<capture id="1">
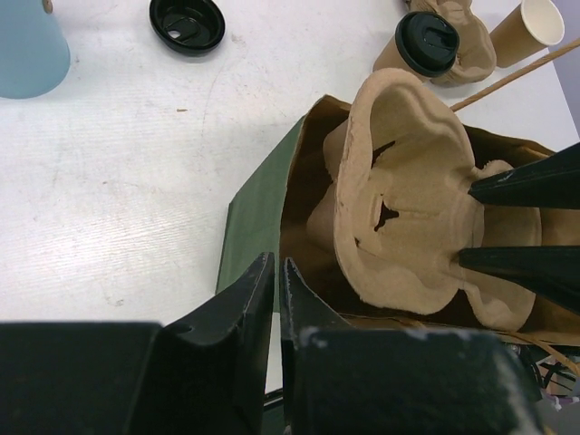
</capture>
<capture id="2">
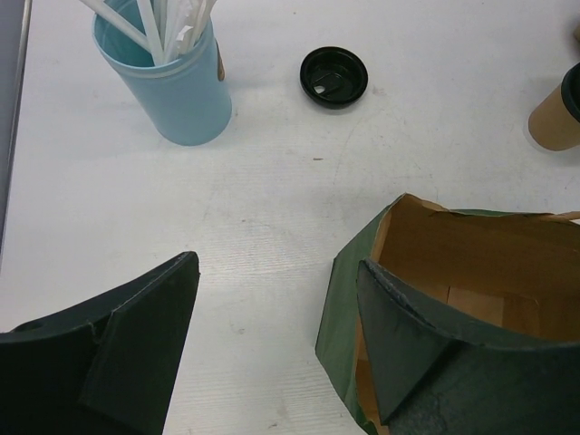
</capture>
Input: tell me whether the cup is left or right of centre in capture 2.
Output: left
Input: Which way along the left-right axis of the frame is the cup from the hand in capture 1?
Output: right
